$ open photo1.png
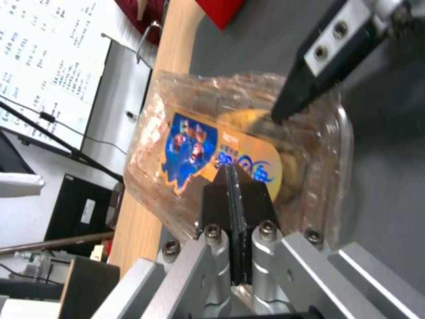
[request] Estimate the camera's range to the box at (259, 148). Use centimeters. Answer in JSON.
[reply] {"result_cm": 15.1}
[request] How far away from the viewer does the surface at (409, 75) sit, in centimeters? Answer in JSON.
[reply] {"result_cm": 10.6}
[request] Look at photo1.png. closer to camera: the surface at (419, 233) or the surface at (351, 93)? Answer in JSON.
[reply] {"result": "surface at (419, 233)"}
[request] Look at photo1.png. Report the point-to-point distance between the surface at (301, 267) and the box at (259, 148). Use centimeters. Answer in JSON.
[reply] {"result_cm": 8.8}
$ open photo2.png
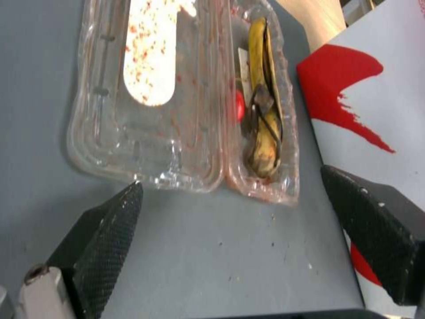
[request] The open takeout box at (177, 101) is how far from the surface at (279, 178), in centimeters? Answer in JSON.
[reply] {"result_cm": 11.4}
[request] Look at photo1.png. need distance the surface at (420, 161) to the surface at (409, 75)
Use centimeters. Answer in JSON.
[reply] {"result_cm": 3.5}
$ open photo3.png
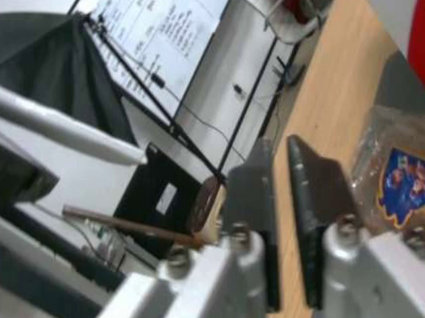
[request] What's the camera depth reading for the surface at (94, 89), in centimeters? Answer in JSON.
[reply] {"result_cm": 108.8}
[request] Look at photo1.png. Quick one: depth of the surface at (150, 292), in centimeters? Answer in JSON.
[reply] {"result_cm": 7.9}
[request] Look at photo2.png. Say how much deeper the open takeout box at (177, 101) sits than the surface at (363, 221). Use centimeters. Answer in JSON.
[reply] {"result_cm": 7.7}
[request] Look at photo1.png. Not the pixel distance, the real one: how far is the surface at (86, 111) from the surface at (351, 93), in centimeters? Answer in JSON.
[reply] {"result_cm": 239.4}
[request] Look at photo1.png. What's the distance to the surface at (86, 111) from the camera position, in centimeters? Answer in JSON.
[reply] {"result_cm": 209.8}
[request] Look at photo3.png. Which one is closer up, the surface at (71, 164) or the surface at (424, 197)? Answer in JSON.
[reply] {"result": "surface at (424, 197)"}
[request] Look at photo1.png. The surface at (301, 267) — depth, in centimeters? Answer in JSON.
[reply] {"result_cm": 7.0}
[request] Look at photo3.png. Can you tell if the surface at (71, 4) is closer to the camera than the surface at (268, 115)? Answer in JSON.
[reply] {"result": true}
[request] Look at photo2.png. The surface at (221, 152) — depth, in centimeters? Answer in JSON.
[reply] {"result_cm": 17.6}
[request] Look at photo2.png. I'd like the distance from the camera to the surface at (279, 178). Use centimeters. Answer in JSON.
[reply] {"result_cm": 21.1}
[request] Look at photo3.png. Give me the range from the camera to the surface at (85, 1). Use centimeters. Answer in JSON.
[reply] {"result_cm": 220.5}
